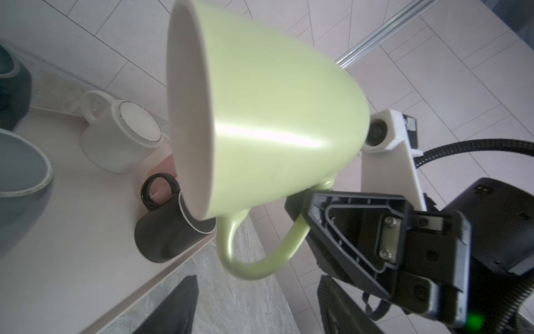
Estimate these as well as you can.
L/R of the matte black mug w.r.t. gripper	Left.
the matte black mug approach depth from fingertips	13.5 centimetres.
